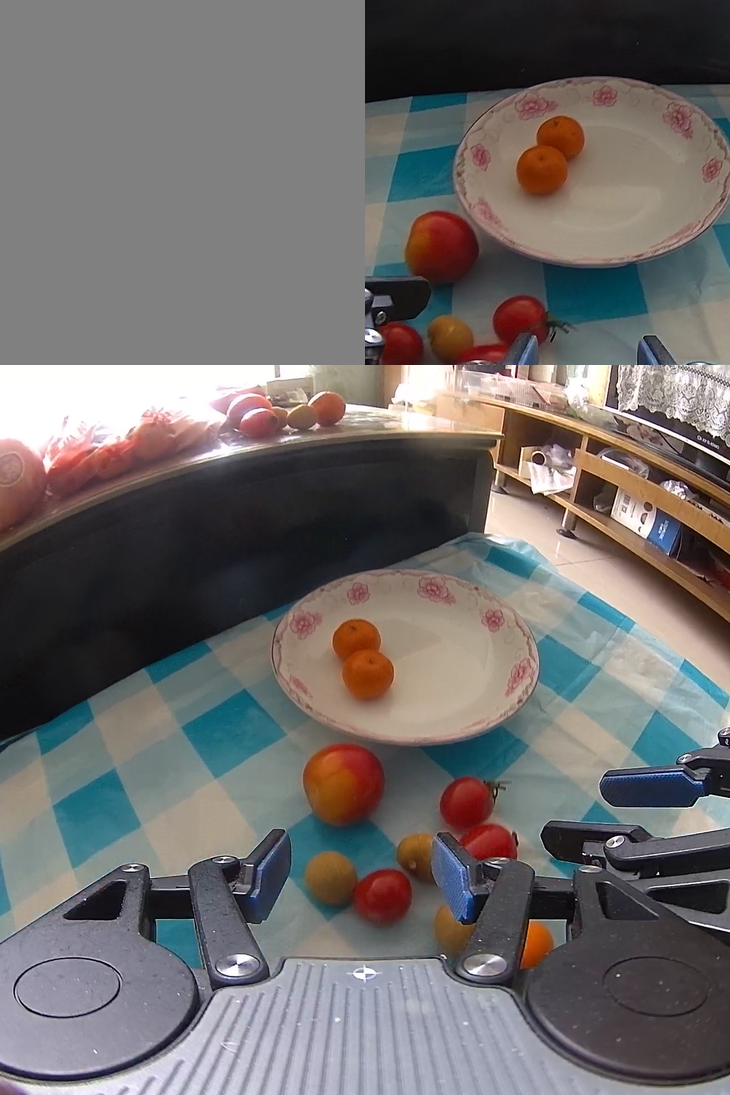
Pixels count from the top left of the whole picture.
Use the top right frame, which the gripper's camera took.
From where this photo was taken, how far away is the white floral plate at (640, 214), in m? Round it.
Approximately 0.26 meters.
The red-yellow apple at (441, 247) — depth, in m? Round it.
Approximately 0.22 meters.
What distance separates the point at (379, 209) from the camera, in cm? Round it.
Approximately 29 centimeters.
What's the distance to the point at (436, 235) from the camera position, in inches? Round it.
Approximately 9 inches.
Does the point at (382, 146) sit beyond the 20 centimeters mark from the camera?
Yes.
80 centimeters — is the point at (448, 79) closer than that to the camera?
Yes.
